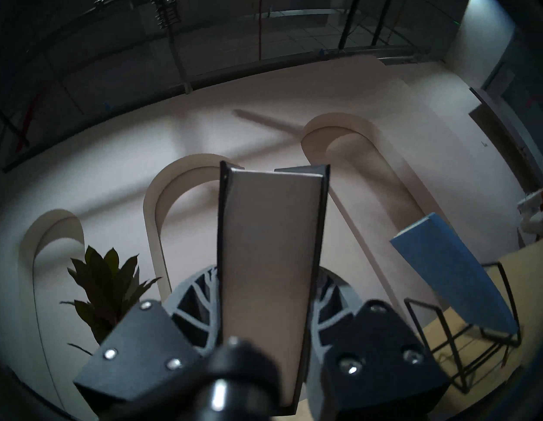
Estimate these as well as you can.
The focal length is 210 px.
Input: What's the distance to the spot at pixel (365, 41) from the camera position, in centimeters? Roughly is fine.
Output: About 336 cm from the camera.
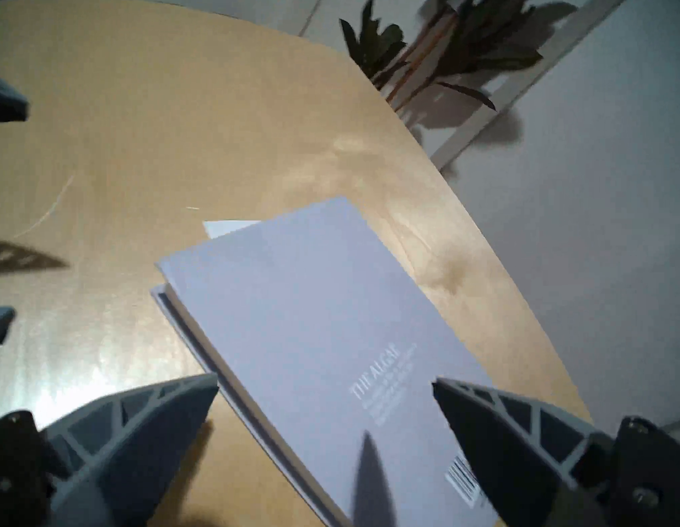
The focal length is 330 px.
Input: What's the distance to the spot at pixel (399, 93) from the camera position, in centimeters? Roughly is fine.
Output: About 135 cm from the camera.
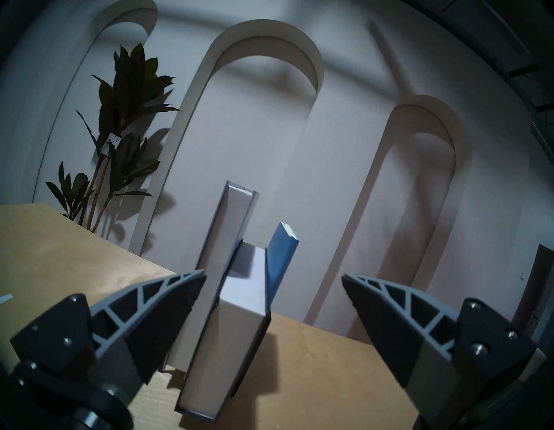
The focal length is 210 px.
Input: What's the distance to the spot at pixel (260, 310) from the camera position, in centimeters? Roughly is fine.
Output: About 18 cm from the camera.
